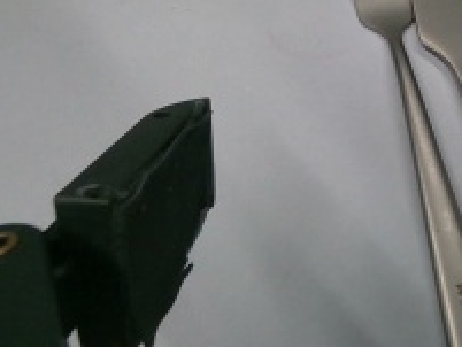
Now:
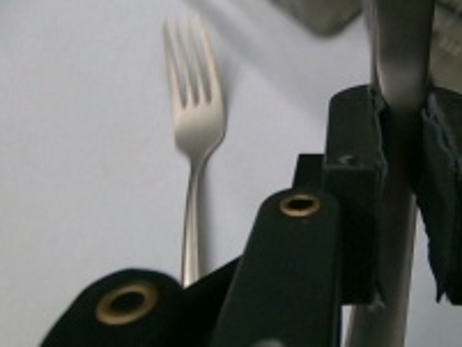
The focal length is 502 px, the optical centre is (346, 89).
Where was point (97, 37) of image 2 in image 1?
out of view
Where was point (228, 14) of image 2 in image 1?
out of view
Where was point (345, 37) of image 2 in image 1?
out of view
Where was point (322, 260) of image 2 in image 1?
on the gripper
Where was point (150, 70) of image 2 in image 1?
out of view
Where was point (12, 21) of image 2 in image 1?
out of view
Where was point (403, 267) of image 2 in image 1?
on the gripper
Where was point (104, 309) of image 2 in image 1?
on the gripper
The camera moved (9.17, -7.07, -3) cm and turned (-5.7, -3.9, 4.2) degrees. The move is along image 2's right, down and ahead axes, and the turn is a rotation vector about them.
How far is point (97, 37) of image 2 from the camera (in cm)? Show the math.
Match in image 1: out of view, so can't triangulate
Estimated depth ~ 26.3 cm
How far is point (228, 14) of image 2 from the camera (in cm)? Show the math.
Match in image 1: out of view, so can't triangulate
Estimated depth ~ 25.8 cm
